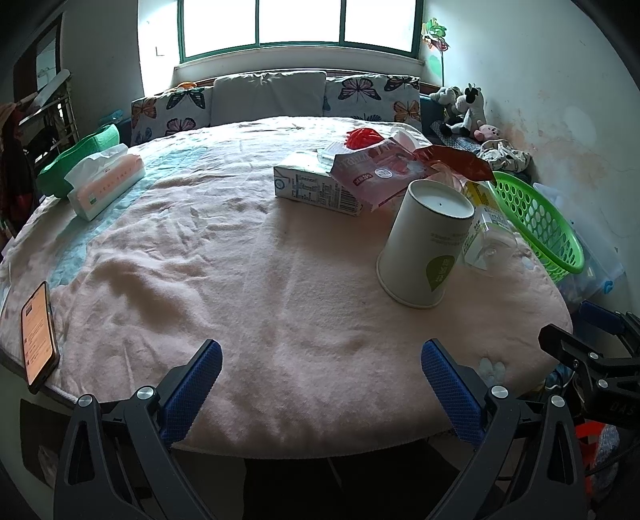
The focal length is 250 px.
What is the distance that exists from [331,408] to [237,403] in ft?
0.200

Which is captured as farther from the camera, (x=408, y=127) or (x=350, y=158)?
(x=408, y=127)

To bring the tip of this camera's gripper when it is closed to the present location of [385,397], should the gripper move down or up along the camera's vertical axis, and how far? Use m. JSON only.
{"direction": "down", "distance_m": 0.048}

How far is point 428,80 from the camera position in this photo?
4.406 ft

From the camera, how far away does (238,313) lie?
0.602 ft

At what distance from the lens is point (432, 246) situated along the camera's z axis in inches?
6.06

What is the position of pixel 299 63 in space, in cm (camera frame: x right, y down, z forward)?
(-15.4, -160.8, 138.5)

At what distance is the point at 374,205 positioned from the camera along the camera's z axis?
208 mm

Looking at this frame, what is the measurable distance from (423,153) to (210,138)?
478mm

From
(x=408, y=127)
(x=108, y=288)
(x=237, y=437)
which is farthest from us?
(x=408, y=127)

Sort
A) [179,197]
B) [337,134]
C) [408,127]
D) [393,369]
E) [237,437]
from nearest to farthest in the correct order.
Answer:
[237,437], [393,369], [179,197], [337,134], [408,127]

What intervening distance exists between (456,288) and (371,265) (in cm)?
8.6

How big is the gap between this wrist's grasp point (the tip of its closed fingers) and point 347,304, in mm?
67

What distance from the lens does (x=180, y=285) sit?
0.198 meters

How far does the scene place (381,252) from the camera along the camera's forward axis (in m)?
0.233

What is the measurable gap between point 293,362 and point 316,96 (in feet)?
4.124

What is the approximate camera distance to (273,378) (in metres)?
0.151

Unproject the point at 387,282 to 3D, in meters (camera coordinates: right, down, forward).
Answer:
(0.057, 0.008, 0.198)

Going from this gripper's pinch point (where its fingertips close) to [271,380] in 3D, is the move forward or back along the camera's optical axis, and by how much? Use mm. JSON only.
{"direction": "forward", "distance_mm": 19}

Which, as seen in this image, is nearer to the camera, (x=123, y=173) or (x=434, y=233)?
(x=434, y=233)

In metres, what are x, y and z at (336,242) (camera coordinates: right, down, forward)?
(0.017, -0.029, 0.241)

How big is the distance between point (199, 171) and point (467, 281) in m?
0.421

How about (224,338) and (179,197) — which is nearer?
(224,338)

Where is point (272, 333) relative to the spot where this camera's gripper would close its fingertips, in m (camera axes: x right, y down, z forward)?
(-0.034, 0.010, 0.044)

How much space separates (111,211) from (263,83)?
1052mm

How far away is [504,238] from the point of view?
0.184 metres

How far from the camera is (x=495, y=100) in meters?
0.847
